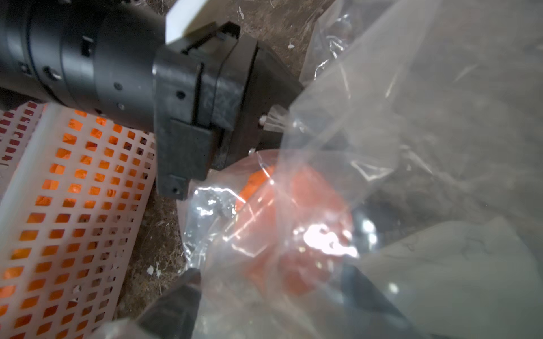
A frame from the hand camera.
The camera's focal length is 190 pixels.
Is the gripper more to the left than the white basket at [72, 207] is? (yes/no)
No.
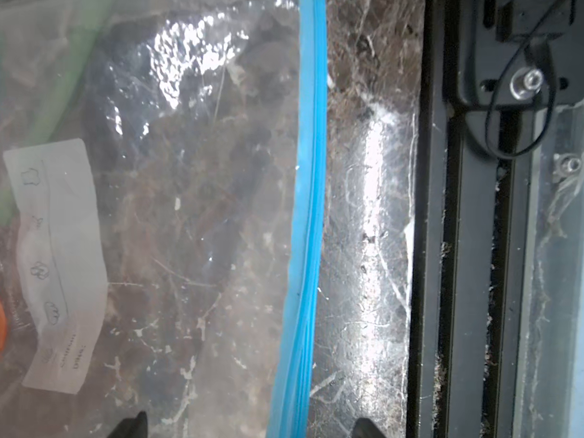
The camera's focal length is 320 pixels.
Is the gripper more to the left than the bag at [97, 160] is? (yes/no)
No.
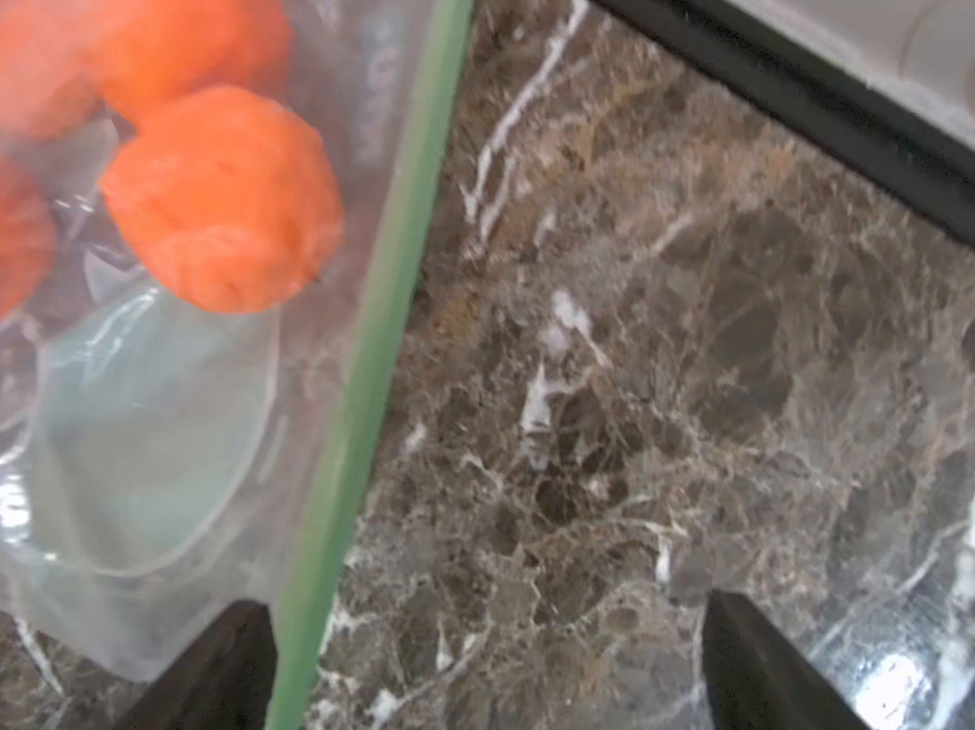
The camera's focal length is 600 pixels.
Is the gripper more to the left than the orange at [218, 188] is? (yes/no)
No.
